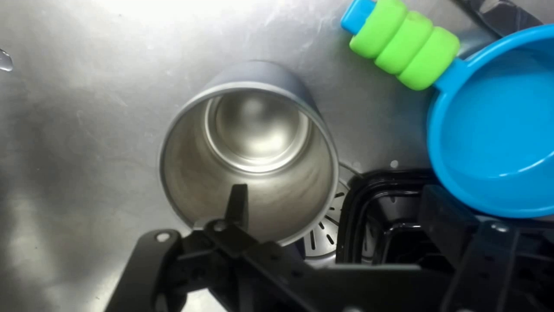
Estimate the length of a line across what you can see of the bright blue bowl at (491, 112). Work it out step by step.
True size: about 10.7 cm
Opposite edges: (490, 45), (490, 214)
Apparent size = 214 - 45 = 169 px
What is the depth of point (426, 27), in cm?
17.4
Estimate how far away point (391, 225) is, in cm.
22.2
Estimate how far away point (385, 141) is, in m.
0.245
